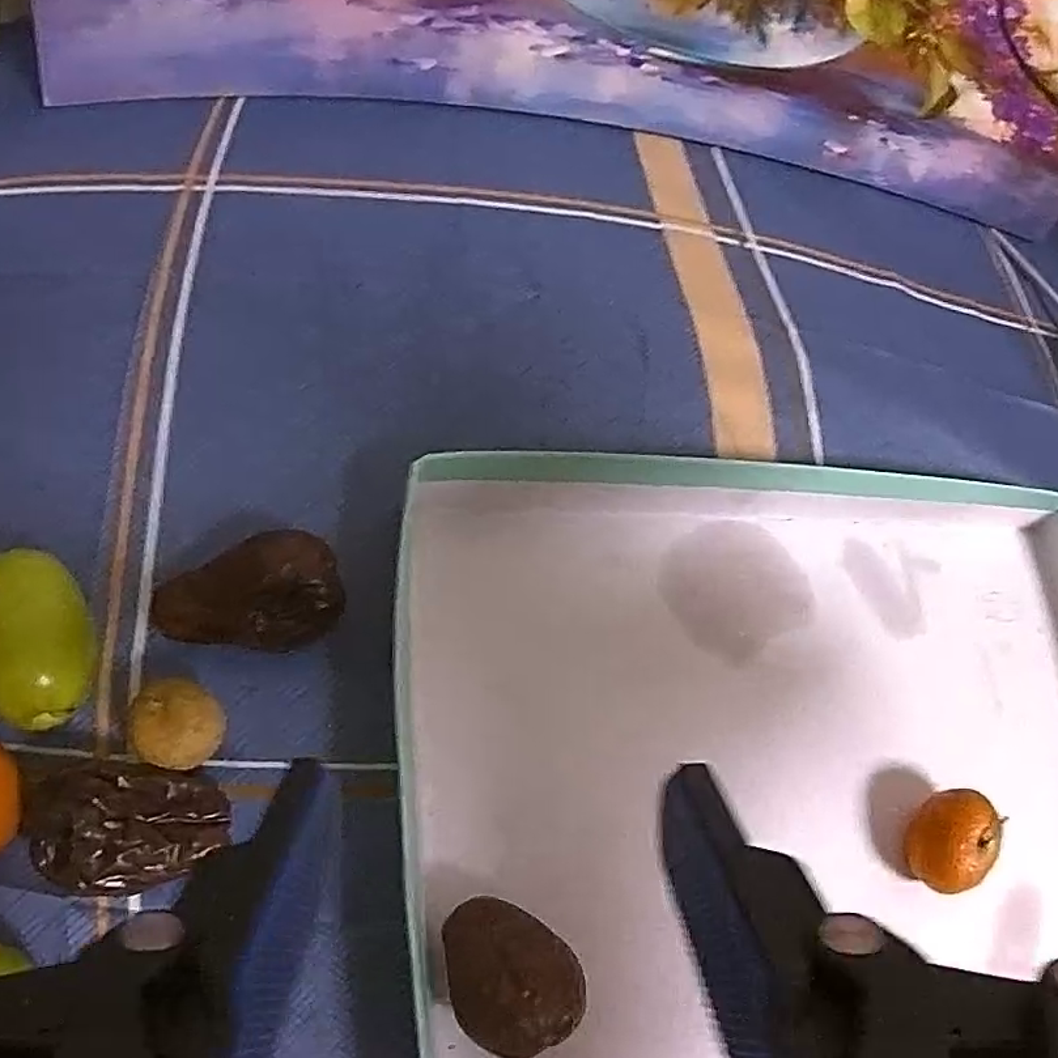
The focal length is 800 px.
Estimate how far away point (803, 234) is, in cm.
34.1
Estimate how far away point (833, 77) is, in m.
0.32
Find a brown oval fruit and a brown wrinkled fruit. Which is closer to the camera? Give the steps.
Brown oval fruit: at (517, 982), depth ~ 17.8 cm
Brown wrinkled fruit: at (270, 593), depth ~ 20.8 cm
Depths: 17.8 < 20.8
Closer: brown oval fruit
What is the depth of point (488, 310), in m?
0.28
